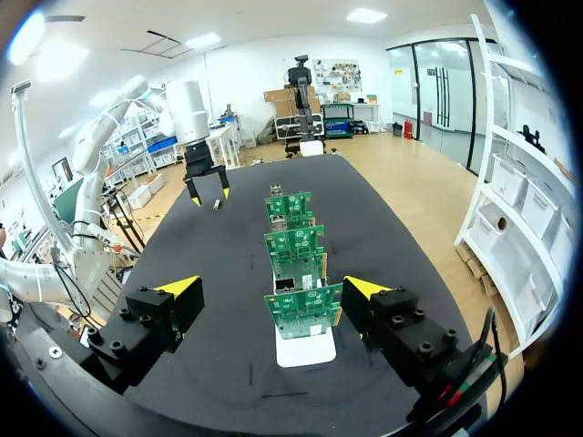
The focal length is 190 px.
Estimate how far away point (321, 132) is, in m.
3.382
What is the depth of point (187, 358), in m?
0.207
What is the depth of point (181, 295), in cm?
7.6
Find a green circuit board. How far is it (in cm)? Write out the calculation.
Pixel: (288, 213)
Endpoints: (268, 215), (307, 209)
Size in the image = √((307 − 268)² + (215 − 209)²) = 39 px
Physical size ≈ 5.8 cm
Distance = focal length × physical size ÷ size in the image = 190 × 5.8 ÷ 39 = 28.3 cm
